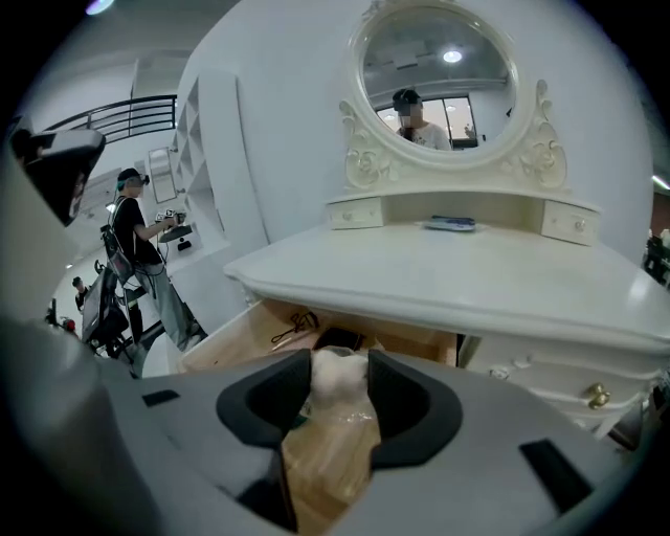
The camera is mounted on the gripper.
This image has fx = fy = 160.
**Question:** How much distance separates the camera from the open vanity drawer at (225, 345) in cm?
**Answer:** 21.9 cm

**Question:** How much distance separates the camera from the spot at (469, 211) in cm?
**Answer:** 33.0 cm

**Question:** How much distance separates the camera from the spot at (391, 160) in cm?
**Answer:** 39.5 cm

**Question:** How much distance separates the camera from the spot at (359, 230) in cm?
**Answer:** 40.5 cm

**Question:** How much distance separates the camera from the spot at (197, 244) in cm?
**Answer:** 133.7 cm

